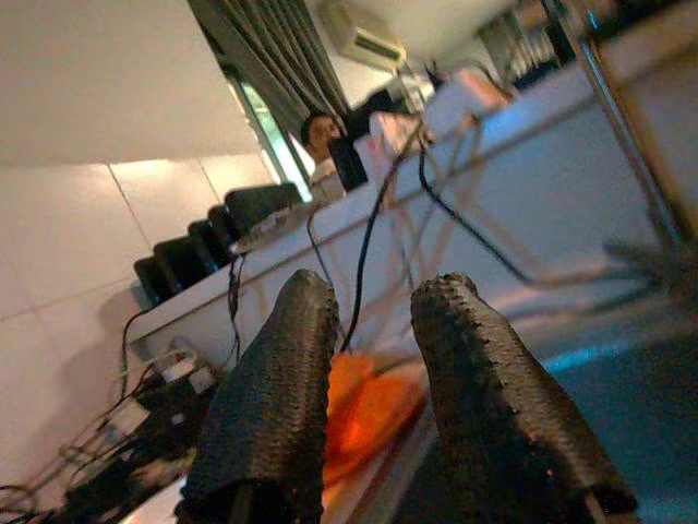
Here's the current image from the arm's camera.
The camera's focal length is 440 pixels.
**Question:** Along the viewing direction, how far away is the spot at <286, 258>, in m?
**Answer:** 0.661m

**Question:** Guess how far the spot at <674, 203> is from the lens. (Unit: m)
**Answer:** 0.391m

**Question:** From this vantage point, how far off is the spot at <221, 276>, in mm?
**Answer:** 730mm

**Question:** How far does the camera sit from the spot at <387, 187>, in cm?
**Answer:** 54.2cm

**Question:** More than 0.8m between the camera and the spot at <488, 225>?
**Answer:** no

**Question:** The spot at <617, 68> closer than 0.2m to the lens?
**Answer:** no

